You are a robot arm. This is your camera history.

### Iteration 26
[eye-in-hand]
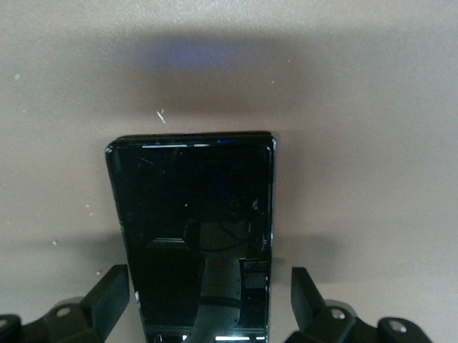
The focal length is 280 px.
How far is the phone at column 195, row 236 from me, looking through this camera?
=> 13.1 cm
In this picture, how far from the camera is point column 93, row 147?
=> 12.4 cm
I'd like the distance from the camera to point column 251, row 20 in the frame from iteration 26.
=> 10.4 cm

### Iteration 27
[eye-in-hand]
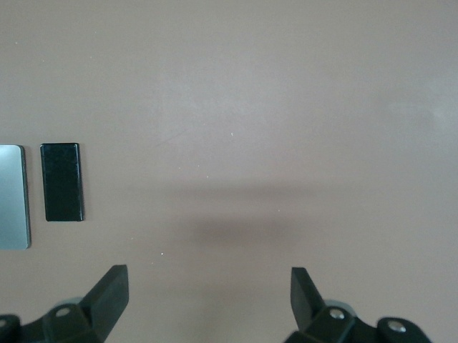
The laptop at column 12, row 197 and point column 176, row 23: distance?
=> 47.0 cm
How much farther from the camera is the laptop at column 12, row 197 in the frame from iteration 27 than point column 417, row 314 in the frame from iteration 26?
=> 37.2 cm
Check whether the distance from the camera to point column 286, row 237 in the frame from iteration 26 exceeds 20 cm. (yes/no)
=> No
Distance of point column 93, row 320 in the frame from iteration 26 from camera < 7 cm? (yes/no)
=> No
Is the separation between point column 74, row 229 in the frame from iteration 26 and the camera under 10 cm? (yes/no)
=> No
